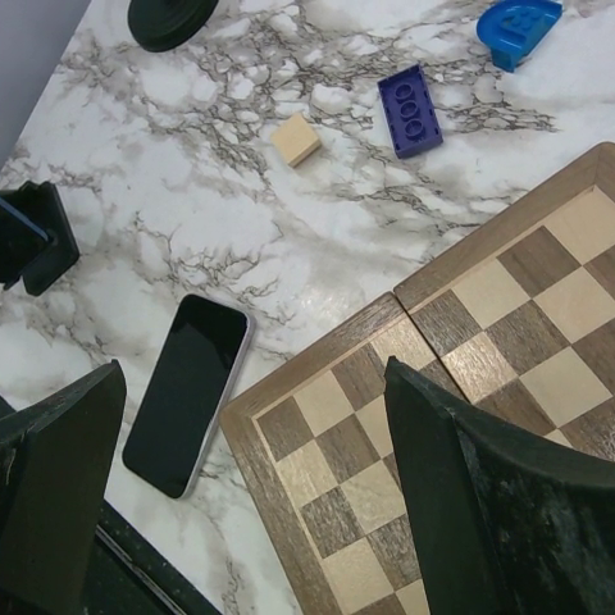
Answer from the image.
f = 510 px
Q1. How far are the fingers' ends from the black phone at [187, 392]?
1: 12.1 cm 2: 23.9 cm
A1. 2: 23.9 cm

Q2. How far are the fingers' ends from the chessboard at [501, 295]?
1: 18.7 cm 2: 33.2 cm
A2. 1: 18.7 cm

